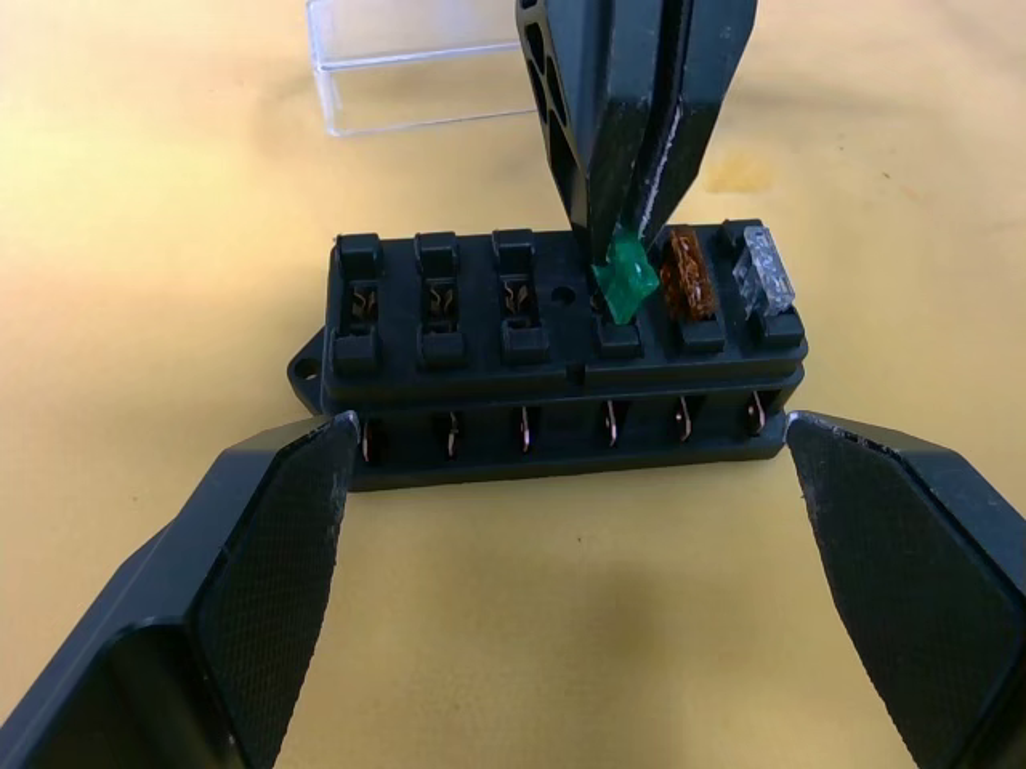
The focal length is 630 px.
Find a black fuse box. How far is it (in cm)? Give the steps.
Location: (478, 356)
Endpoints: (288, 365), (807, 346)
Span in the image = sqrt((807 - 288)^2 + (365 - 346)^2) = 519 px
Actual span: about 11.4 cm
Depth = focal length * actual span / span in the image = 630 * 11.4 / 519 = 13.8 cm
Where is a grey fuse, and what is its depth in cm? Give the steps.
Location: (767, 292)
Endpoints: (734, 279), (783, 264)
Span in the image = sqrt((783 - 734)^2 + (279 - 264)^2) = 51 px
Actual span: about 1.0 cm
Depth = focal length * actual span / span in the image = 630 * 1.0 / 51 = 12.4 cm
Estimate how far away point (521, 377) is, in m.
0.124
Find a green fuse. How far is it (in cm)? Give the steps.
Location: (629, 279)
Endpoints: (609, 246), (639, 305)
Span in the image = sqrt((639 - 609)^2 + (305 - 246)^2) = 66 px
Actual span: about 1.3 cm
Depth = focal length * actual span / span in the image = 630 * 1.3 / 66 = 12.4 cm
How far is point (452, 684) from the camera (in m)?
0.120
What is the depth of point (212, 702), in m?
0.059
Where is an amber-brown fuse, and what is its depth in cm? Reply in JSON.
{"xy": [685, 281], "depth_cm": 12.9}
